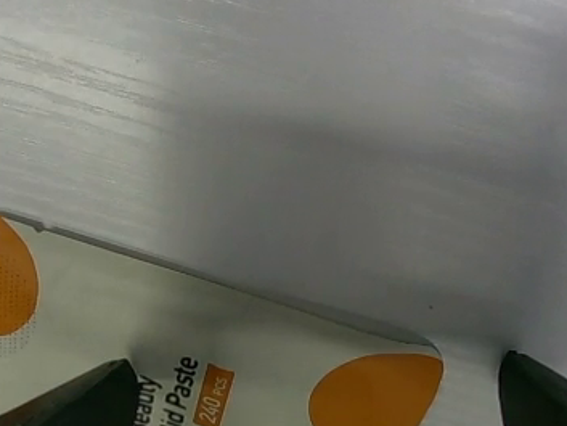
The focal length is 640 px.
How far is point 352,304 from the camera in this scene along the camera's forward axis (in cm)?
14.1

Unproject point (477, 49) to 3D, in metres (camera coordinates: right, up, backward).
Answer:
(0.034, 0.028, -0.111)

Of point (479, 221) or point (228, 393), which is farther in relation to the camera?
point (228, 393)

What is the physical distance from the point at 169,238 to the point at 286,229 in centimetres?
2.6

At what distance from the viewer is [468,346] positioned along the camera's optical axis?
14.1 centimetres

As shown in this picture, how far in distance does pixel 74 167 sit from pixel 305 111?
0.163 ft

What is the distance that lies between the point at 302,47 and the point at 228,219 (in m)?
0.039

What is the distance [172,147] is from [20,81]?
0.100ft

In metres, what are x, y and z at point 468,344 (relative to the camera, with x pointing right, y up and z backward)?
(0.042, -0.030, -0.141)

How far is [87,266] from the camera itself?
0.147 meters

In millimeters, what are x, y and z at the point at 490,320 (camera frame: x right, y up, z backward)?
(46, -24, -137)

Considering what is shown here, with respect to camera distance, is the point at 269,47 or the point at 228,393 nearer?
the point at 269,47

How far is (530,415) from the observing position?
4.47 inches

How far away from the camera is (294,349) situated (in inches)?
5.87

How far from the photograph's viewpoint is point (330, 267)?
0.450 feet

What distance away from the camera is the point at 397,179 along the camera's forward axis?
125 mm

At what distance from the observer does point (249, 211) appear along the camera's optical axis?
13.3 centimetres

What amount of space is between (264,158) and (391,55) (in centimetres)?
3.1

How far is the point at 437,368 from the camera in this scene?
146 mm
